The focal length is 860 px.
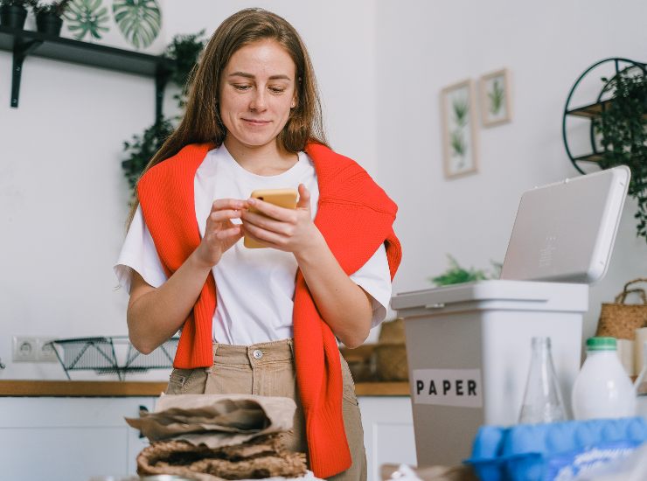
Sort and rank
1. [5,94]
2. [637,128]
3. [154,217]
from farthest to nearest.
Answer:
1. [5,94]
2. [637,128]
3. [154,217]

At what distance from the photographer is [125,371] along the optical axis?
260 cm

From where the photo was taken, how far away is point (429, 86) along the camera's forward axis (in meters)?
3.54

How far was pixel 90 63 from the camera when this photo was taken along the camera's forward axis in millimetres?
3137

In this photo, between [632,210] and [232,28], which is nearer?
[232,28]

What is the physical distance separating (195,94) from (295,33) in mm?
181

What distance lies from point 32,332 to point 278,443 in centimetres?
224

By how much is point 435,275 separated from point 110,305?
1.25 metres

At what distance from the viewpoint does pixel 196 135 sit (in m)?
1.38

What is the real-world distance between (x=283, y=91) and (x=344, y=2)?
2.69 metres

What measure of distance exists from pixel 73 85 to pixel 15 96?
23cm

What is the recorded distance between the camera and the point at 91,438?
238 centimetres

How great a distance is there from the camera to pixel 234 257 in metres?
1.25

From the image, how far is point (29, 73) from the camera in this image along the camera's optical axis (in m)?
3.03

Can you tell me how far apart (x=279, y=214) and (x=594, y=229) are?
0.44 m

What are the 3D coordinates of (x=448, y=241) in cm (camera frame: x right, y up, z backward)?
(49, -1, -336)

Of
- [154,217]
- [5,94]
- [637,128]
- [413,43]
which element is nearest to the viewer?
[154,217]

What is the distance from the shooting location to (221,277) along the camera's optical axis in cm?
123

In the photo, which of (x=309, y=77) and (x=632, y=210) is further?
(x=632, y=210)

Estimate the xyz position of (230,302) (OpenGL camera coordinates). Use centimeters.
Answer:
(-13, -9, -122)

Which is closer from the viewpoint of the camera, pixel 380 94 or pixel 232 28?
pixel 232 28

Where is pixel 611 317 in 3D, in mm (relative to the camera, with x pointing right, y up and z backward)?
(818, -220, -2434)

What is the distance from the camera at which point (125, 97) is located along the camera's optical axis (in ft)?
10.6
